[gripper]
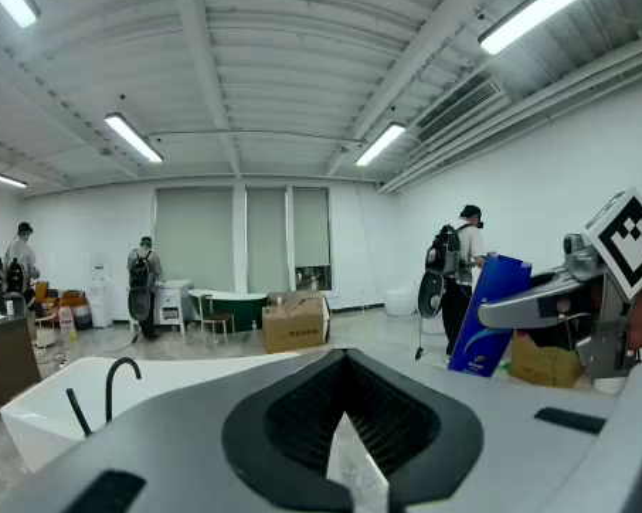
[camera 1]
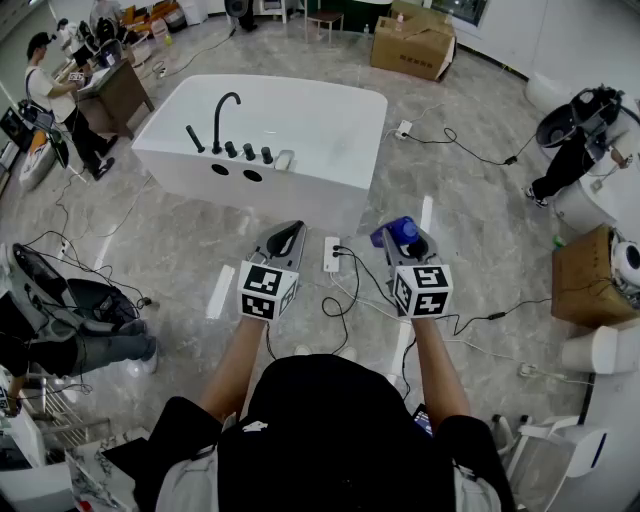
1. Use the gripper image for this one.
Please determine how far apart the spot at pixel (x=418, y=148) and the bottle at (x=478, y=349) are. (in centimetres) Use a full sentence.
A straight line from the spot at pixel (x=418, y=148) to the bottle at (x=478, y=349) would be 368 cm long.
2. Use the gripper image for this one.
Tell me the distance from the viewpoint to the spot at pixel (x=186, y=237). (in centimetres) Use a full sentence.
The spot at pixel (x=186, y=237) lies at roughly 376 cm from the camera.
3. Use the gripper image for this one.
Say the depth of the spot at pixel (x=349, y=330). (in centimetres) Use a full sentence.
The camera is separated from the spot at pixel (x=349, y=330) by 325 cm.
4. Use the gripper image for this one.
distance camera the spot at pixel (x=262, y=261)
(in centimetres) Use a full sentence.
The spot at pixel (x=262, y=261) is at a depth of 414 cm.
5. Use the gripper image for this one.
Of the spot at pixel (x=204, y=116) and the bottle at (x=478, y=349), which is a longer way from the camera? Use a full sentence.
Of the spot at pixel (x=204, y=116) and the bottle at (x=478, y=349), the more remote from the camera is the spot at pixel (x=204, y=116).
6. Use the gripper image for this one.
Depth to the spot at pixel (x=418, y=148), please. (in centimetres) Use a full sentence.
The distance between the lens and the spot at pixel (x=418, y=148) is 301 cm.
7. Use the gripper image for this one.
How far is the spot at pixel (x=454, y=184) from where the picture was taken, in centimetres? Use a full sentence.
Relative to the camera, the spot at pixel (x=454, y=184) sits at a depth of 294 cm.
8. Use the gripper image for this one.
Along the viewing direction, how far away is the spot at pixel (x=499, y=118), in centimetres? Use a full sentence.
Seen from the camera, the spot at pixel (x=499, y=118) lies at a depth of 156 cm.
